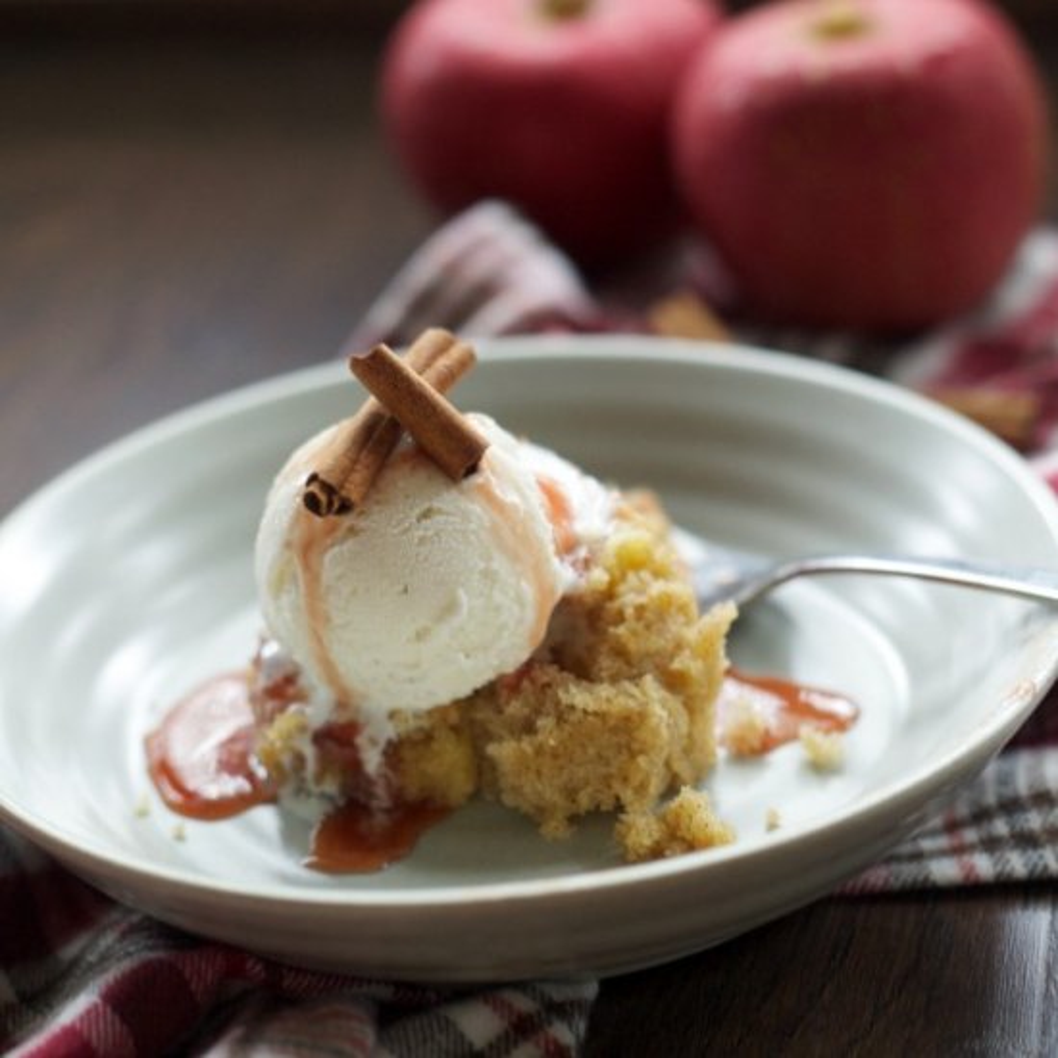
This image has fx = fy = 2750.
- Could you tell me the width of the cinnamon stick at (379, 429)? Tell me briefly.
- A gripper closing on the cinnamon stick at (379, 429) needs an opening of about 0.9 cm.
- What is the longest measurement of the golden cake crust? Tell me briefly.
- Measured end to end, the golden cake crust is approximately 8.3 cm.
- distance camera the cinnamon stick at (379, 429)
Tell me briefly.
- The distance from the camera to the cinnamon stick at (379, 429) is 51.2 cm.
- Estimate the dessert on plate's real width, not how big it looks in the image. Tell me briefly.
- Edge to edge, the dessert on plate spans 8.7 cm.
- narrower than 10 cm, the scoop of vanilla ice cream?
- Yes
